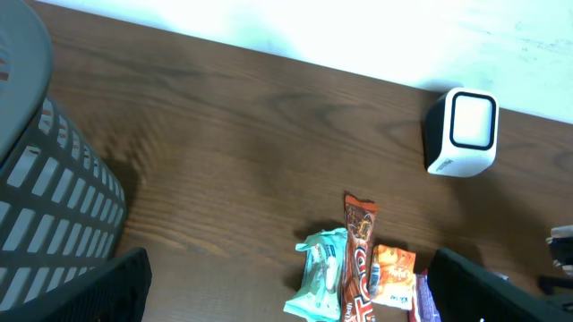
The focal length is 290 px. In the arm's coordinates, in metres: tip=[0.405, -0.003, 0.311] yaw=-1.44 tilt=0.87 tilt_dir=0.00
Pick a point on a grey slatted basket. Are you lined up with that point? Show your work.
Grey slatted basket: at (49, 210)
Going straight down, the gripper lands at: (250, 279)
Gap right in the image ≈ -0.158 m
Gap up in the image ≈ 0.043 m
Image right, in the arm's axes = (cos(yaw), sin(yaw)) = (cos(-1.44), sin(-1.44)) = (0.130, -0.991)
Image up, in the arm's axes = (-sin(yaw), cos(yaw)) = (0.991, 0.130)
Move = gap right × image right + gap up × image up = -0.158 × (0.130, -0.991) + 0.043 × (0.991, 0.130) = (0.022, 0.162) m
New position = tip + move = (0.405, -0.003) + (0.022, 0.162) = (0.427, 0.159) m
Distance to move = √(0.022² + 0.162²) = 0.163 m
Lined up (within 0.02 m)? 0.163 ≥ 0.02, so no
